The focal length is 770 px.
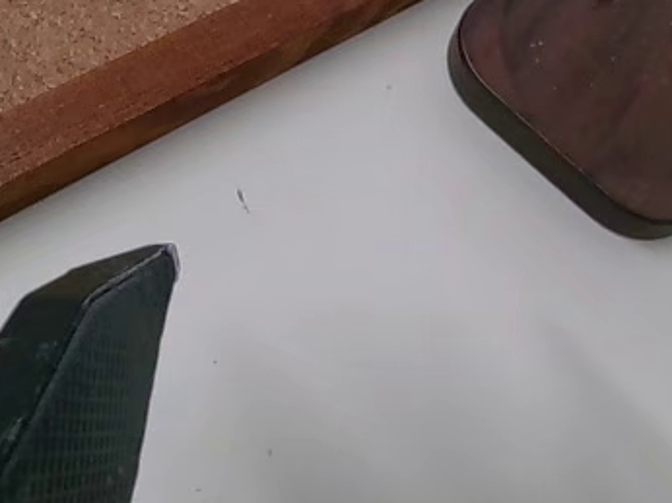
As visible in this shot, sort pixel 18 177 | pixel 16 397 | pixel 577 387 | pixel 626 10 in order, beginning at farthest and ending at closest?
pixel 626 10, pixel 577 387, pixel 18 177, pixel 16 397

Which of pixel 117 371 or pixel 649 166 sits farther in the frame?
pixel 649 166

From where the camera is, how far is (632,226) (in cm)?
20.7

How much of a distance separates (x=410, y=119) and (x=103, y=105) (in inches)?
3.29

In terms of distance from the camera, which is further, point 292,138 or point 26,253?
point 292,138

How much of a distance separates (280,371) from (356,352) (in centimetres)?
1.9

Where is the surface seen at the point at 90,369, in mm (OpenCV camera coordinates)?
(-24, 12, 77)

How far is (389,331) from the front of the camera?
196 millimetres

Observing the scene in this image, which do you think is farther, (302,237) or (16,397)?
(302,237)

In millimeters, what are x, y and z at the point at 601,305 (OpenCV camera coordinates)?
(72, 15, 206)

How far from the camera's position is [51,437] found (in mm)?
69

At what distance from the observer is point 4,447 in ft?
0.206

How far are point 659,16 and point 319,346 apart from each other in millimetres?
147

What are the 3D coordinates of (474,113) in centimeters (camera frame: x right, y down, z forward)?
(4.1, -4.0, 21.9)

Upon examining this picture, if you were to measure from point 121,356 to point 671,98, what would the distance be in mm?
191

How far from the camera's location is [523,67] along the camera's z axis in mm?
214

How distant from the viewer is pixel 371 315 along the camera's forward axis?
197mm

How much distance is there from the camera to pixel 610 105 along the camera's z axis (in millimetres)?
216

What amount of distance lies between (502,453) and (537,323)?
0.115 feet

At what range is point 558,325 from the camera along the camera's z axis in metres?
0.202

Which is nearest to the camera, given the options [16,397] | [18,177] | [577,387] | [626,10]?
[16,397]

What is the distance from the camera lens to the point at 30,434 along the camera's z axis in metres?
0.065

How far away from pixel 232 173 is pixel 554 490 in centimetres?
11.2
